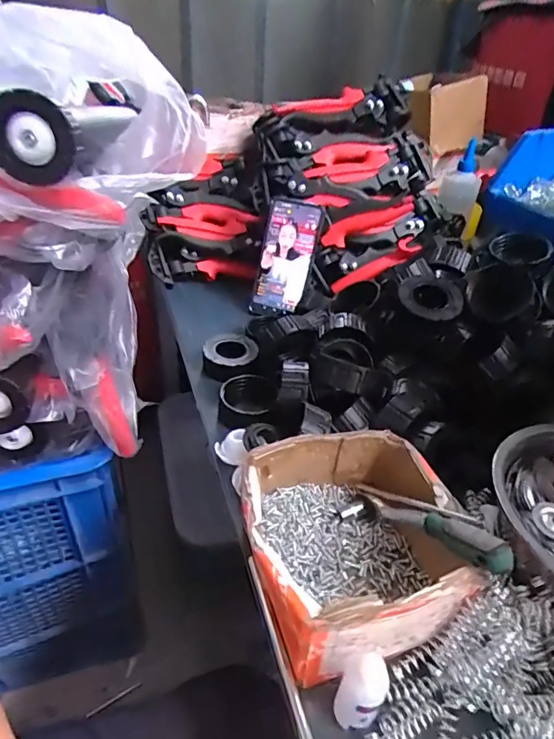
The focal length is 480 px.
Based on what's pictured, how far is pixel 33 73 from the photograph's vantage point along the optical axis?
0.421m

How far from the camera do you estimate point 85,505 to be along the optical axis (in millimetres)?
614

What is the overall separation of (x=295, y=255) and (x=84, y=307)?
311 millimetres

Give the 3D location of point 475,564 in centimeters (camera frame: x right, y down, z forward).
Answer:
(12.9, 12.7, 31.2)

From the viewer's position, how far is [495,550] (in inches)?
11.84

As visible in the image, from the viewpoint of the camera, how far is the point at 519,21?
1021 mm

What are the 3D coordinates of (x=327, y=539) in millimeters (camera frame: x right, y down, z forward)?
(42, 140, 396)

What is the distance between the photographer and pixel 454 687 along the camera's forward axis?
0.310m

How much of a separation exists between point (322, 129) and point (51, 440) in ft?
2.003

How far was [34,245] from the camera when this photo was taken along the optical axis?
16.39 inches

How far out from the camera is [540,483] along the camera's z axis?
0.417 m

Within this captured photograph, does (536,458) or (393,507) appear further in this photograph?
(536,458)

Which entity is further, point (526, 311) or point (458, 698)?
point (526, 311)

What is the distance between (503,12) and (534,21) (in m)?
0.073

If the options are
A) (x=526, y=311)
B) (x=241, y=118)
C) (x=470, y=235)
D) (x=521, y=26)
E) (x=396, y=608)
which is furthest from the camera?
(x=521, y=26)

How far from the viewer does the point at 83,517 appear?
2.050 ft

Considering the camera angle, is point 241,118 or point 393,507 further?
point 241,118

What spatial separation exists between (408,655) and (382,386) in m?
0.250

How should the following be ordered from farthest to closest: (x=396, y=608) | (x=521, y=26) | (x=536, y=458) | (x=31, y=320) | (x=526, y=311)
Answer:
(x=521, y=26)
(x=526, y=311)
(x=536, y=458)
(x=31, y=320)
(x=396, y=608)

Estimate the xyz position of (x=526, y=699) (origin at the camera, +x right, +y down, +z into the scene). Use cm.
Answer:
(15.8, 20.9, 30.4)

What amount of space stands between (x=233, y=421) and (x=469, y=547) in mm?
256

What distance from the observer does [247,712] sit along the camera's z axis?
0.424 meters

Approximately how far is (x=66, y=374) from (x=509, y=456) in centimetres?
40.3
